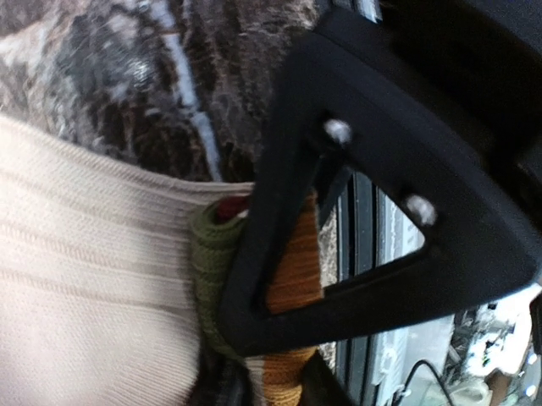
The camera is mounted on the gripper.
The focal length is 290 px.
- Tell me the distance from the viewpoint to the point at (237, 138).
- 9.7 cm.
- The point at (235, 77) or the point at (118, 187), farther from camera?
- The point at (235, 77).
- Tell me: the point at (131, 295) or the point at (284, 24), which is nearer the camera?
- The point at (131, 295).
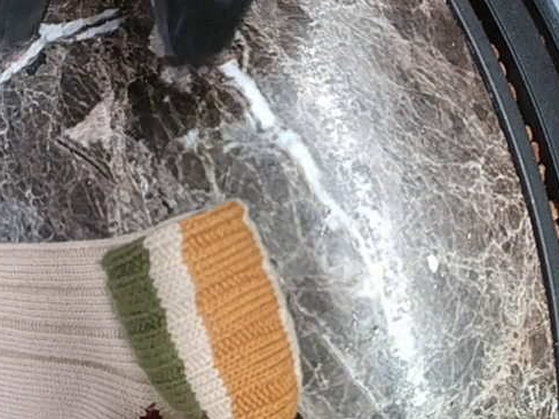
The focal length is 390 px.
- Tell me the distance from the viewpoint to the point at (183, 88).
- 10.8 cm.
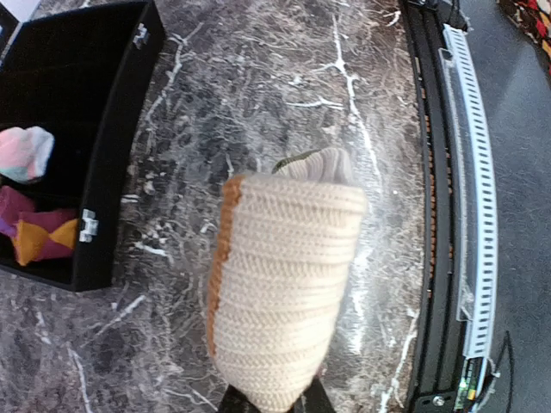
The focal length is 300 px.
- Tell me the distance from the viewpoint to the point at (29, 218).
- 23.3 cm.
